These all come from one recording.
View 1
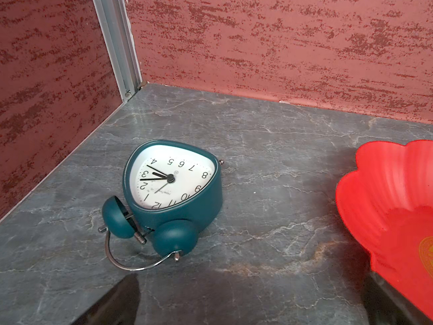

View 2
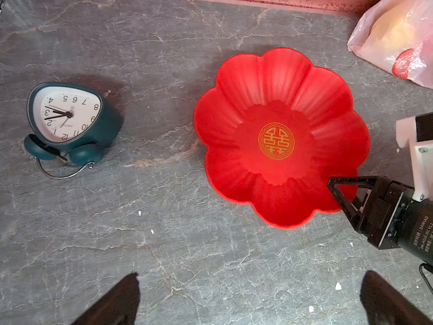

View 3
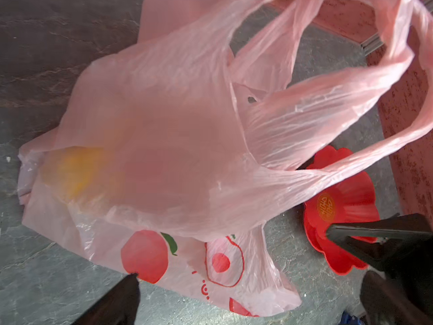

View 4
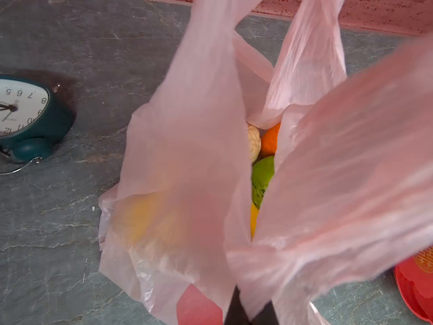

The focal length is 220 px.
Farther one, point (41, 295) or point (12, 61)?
point (12, 61)
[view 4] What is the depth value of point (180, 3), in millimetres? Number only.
459
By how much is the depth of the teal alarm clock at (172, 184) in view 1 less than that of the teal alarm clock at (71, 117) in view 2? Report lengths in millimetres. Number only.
92
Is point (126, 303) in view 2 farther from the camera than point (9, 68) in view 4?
No.
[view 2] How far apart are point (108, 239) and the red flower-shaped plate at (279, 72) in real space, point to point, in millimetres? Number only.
331
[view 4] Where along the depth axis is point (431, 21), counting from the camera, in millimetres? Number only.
505
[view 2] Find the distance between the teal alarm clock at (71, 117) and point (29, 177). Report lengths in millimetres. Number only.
103
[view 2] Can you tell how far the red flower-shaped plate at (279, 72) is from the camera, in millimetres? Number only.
351
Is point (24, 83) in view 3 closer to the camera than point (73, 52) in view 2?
Yes.
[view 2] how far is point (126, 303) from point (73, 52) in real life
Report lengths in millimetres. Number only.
412
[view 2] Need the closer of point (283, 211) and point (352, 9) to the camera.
point (283, 211)
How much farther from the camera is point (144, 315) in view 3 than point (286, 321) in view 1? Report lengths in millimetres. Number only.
148
